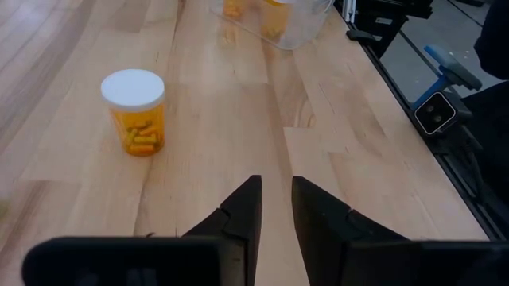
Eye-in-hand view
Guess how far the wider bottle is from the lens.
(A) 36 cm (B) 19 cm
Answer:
B
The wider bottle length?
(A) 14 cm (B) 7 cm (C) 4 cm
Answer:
B
